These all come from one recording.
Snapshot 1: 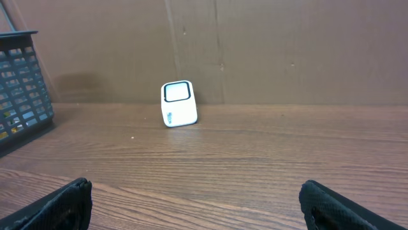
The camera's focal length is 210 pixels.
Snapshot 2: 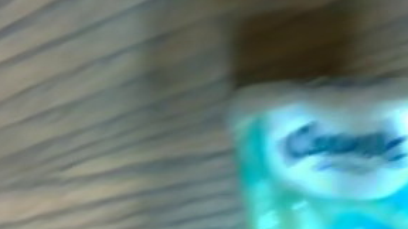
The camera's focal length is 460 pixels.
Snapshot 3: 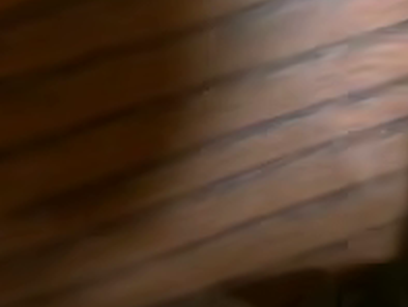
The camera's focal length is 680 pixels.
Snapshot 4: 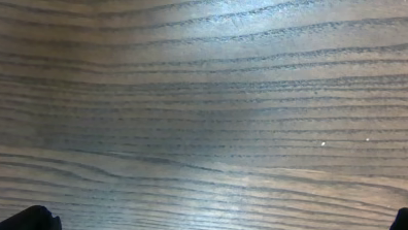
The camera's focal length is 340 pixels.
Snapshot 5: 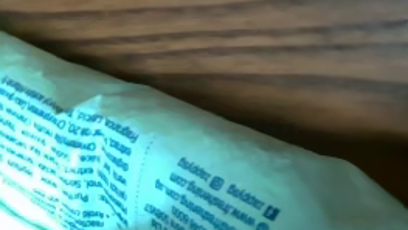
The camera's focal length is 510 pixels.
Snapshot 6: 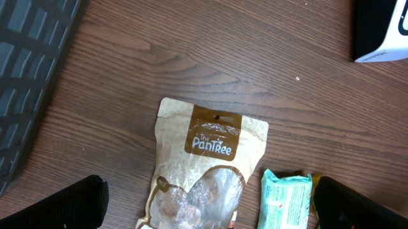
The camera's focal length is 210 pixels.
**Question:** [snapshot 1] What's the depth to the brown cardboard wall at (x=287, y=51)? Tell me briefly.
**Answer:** Roughly 53.5 cm from the viewpoint.

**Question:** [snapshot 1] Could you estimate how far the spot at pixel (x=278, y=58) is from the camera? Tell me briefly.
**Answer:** That's 54.7 cm.

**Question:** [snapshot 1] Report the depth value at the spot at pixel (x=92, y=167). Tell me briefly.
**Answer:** That's 43.5 cm.

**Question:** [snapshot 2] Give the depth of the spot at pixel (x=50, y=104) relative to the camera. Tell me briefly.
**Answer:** Roughly 13.7 cm.

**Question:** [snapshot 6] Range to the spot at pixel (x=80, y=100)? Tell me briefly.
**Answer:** About 27.4 cm.

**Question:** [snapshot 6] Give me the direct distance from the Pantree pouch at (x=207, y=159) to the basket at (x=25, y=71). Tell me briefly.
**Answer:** Best guess: 21.0 cm.

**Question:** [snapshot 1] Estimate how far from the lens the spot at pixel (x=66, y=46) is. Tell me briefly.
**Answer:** That's 76.8 cm.

